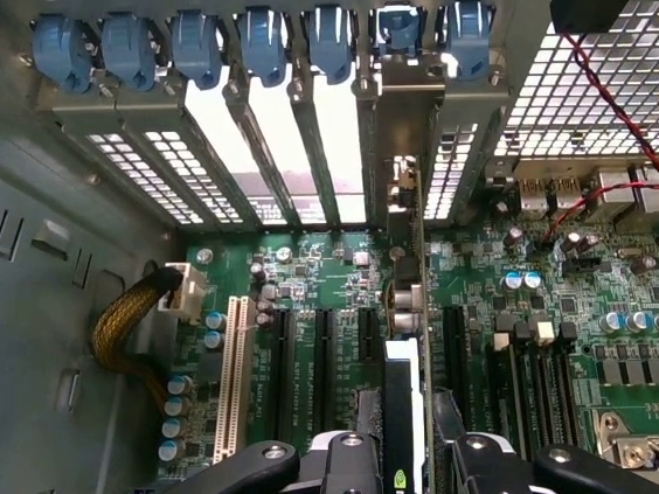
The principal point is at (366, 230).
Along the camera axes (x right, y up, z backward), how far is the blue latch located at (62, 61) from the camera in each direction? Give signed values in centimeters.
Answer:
(-9.0, 5.0, -13.4)
